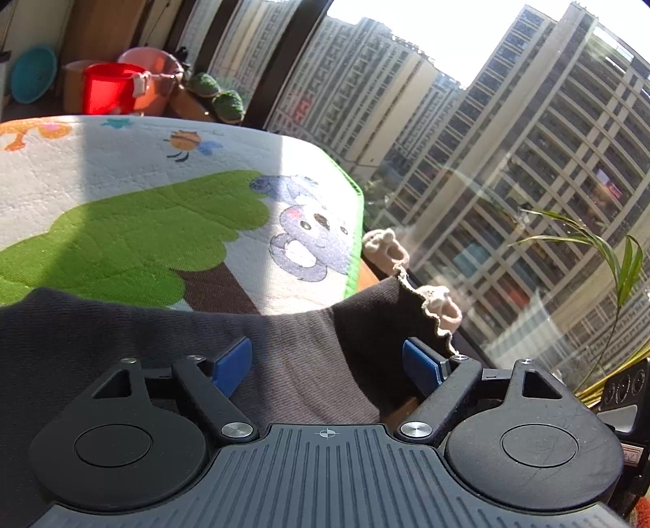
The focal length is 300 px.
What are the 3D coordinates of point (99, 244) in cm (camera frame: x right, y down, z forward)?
(-16.3, -1.8, 17.4)

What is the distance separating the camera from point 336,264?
28.2 cm

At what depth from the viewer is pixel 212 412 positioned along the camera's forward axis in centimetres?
6.8

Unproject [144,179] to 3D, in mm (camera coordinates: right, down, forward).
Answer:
(-167, -82, 235)

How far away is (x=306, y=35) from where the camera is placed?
34.34 inches

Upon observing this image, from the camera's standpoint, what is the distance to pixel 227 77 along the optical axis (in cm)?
125.6

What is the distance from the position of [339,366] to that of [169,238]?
15.5cm

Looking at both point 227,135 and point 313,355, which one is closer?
point 313,355

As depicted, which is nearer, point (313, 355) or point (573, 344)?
point (313, 355)

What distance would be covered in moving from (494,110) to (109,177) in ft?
3.027

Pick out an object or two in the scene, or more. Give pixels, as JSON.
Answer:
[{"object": "cream ruffled hem", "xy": [431, 314]}]

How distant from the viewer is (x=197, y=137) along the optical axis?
0.317 metres

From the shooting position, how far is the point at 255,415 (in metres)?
0.139

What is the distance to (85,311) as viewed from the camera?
0.120 m

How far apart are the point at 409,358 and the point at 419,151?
2.834 ft

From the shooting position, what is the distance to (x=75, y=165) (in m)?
0.202

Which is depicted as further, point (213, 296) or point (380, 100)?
point (380, 100)

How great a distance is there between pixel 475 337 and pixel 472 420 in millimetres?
948
